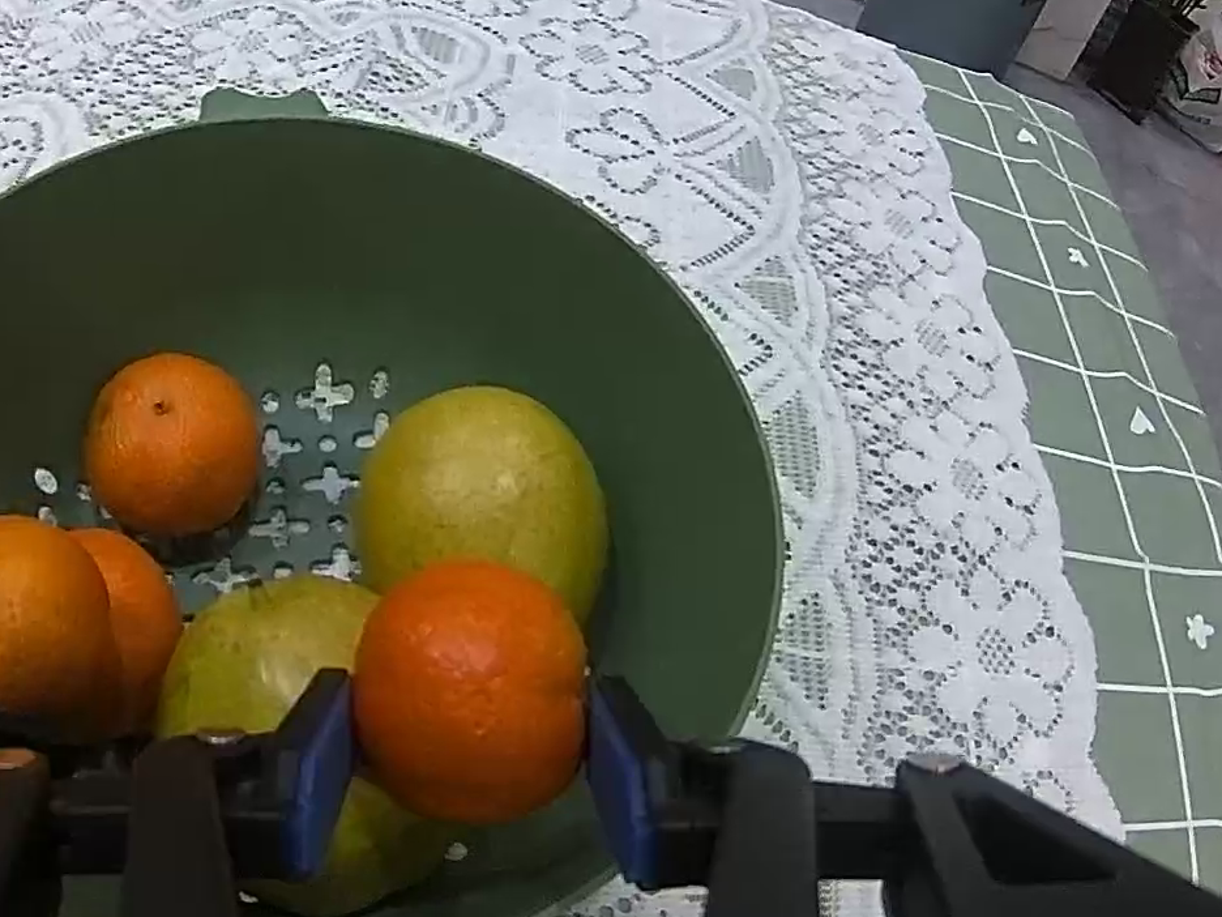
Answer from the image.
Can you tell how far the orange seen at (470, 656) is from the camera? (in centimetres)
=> 13 centimetres
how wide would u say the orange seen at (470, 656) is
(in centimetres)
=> 3 centimetres
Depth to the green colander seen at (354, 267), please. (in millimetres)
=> 261 millimetres
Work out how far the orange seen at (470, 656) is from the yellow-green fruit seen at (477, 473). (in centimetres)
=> 8 centimetres
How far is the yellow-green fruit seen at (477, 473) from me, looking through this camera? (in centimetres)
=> 21 centimetres
